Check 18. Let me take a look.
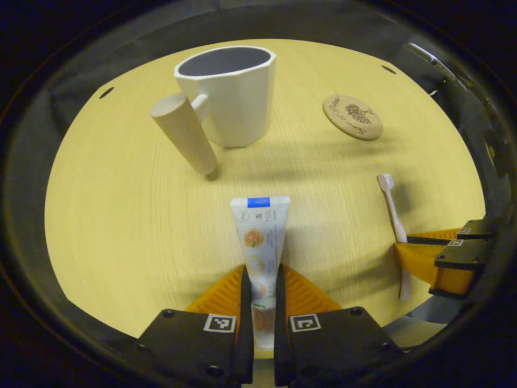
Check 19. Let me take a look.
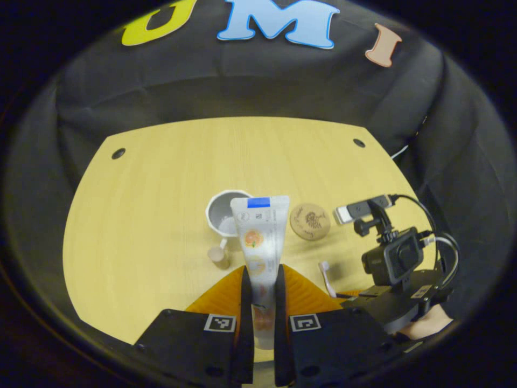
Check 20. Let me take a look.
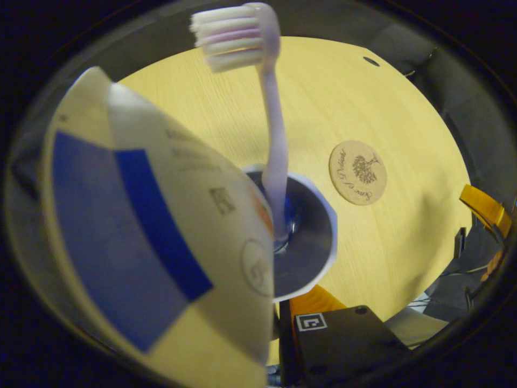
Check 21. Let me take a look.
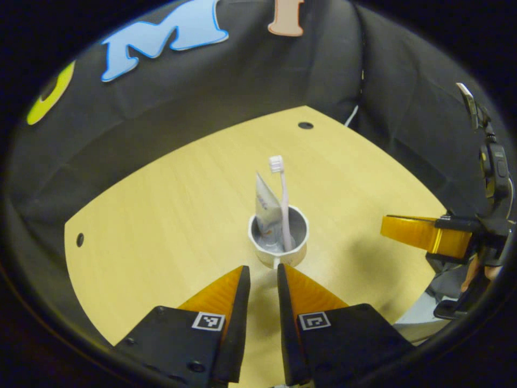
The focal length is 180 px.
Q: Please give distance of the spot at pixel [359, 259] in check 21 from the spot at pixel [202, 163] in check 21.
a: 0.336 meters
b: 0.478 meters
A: b
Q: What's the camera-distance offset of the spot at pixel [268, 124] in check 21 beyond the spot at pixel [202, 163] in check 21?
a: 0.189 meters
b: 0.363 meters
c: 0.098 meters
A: c
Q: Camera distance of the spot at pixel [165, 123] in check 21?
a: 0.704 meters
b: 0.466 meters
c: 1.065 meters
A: b
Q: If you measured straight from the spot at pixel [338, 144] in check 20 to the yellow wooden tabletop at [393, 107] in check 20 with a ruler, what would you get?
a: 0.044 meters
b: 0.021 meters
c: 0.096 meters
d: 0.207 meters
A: d
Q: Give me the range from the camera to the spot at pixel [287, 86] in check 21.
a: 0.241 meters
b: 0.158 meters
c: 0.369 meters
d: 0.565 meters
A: d
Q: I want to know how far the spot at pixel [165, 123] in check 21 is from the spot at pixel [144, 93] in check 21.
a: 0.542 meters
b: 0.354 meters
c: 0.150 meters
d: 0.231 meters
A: c
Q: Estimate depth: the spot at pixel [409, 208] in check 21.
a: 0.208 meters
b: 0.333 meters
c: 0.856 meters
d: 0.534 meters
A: b
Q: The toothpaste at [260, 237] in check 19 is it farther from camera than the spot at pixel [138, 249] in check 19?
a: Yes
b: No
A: b
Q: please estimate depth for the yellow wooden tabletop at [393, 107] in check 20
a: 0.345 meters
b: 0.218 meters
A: b
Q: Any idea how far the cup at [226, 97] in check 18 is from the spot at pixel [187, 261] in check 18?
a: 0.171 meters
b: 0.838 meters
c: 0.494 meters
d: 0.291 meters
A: a
